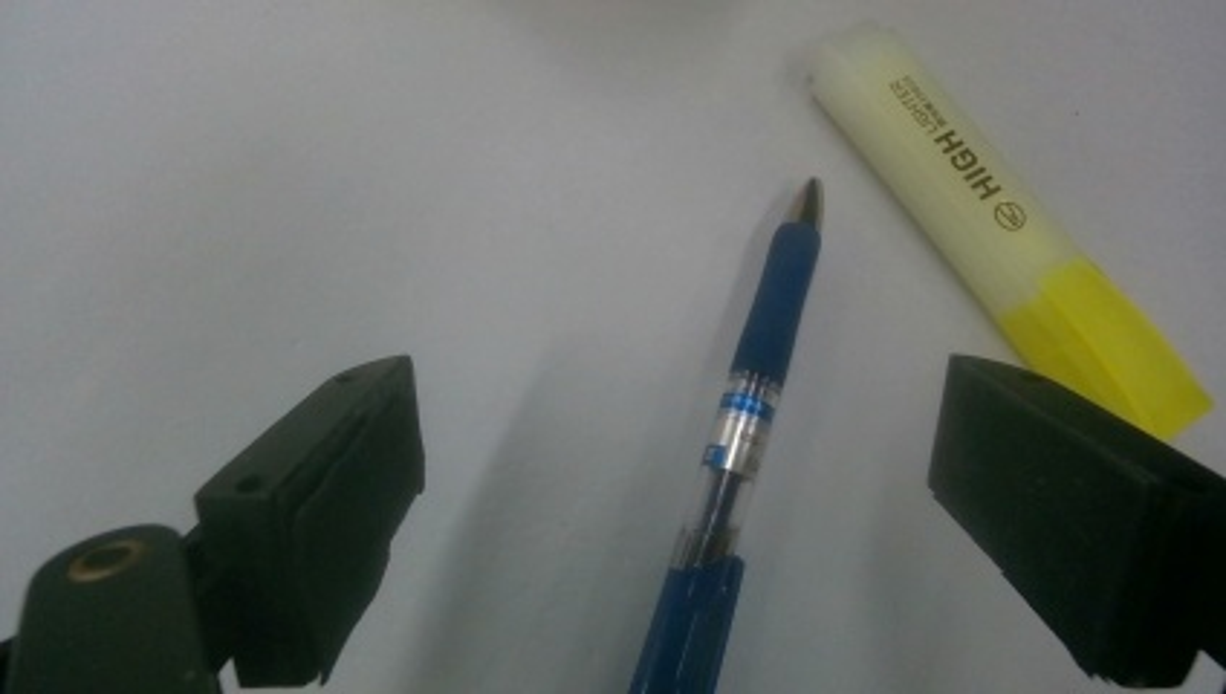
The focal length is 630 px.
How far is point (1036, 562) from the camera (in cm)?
7.7
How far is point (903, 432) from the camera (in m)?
0.144
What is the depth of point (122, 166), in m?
0.153
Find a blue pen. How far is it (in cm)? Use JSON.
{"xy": [692, 620], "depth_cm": 11.9}
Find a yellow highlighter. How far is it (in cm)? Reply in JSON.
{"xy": [1082, 336], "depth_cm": 13.0}
